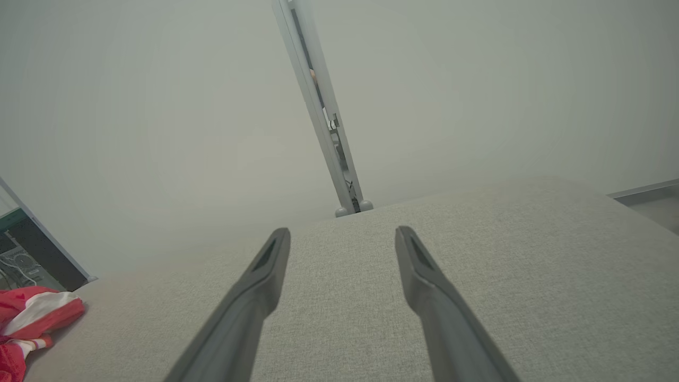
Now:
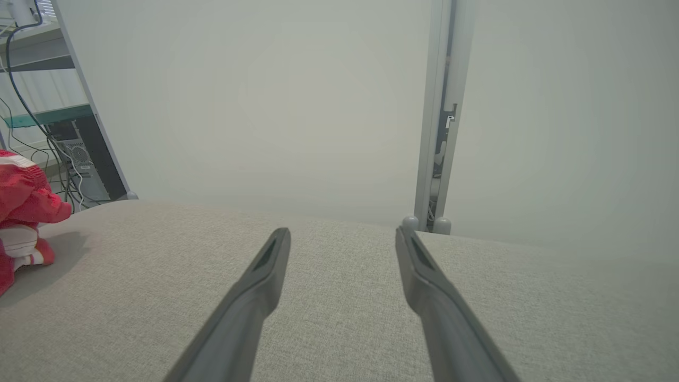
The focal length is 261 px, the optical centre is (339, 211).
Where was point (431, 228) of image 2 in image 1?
[359, 211]
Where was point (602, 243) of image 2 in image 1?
[480, 176]
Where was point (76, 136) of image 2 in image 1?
[14, 244]
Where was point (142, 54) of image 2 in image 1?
[60, 151]
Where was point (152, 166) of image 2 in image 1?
[103, 246]
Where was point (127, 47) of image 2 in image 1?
[43, 149]
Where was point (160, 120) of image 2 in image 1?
[96, 202]
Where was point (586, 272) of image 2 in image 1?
[430, 206]
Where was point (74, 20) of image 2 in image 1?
out of view
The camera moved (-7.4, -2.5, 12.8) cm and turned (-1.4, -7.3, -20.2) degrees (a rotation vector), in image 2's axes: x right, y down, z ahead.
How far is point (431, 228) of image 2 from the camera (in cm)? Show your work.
Same point in image 1: (359, 211)
Lens distortion: small
Corrected for the turn = (359, 211) rotated by (1.4, 7.3, 20.2) degrees = (392, 218)
Disparity in x = 392 - 431 = -39 px
Pixels from centre = 392 - 339 = 53 px
Depth = (focal length * move right - pixels from centre * move ahead) / disparity = (261 * (-7.4) - 53 * 12.8) / (-39) = (-1931.4 - 678.4) / (-39) = -2609.8 / (-39) = 66.9 cm
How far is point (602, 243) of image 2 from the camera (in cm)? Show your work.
Same point in image 1: (480, 176)
Lens distortion: too large to triangulate
Depth by eye ≈ 54.3 cm
